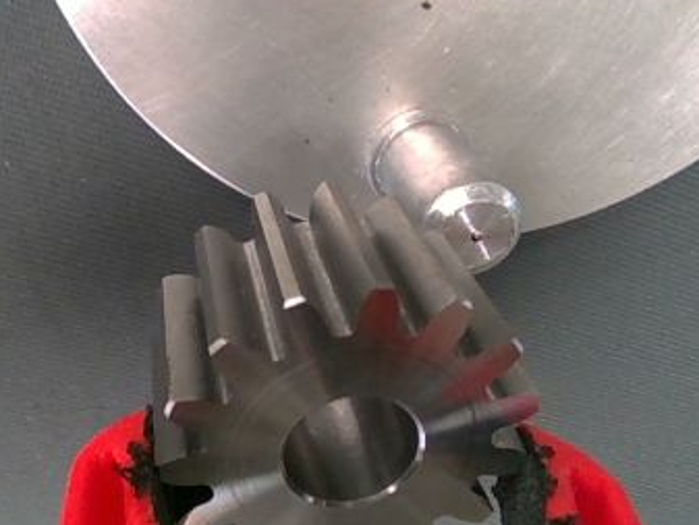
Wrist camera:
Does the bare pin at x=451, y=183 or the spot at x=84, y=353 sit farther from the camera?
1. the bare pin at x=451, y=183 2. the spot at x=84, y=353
2. the spot at x=84, y=353
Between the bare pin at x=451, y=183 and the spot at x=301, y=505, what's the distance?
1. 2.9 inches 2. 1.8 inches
2. 1.8 inches
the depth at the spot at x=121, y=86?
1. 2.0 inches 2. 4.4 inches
2. 4.4 inches
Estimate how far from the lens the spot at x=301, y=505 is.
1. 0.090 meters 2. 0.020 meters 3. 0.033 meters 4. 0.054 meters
1. 0.090 meters
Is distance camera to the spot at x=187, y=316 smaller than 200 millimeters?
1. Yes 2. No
1. Yes
